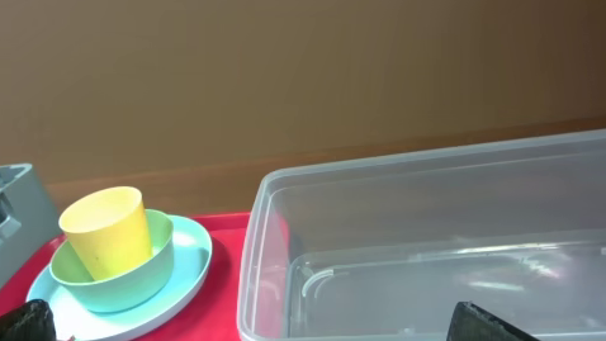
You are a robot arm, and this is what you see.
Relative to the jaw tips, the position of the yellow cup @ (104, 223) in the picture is higher.
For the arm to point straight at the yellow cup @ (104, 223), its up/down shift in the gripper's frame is 4.5 inches down.
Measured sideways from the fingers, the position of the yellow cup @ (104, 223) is 5.0 inches left.
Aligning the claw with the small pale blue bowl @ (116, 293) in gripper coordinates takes 4.6 inches left and 6.7 inches down.
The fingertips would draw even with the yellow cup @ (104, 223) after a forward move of 8.9 inches.
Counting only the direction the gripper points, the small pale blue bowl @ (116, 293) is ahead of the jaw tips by 8.0 inches.
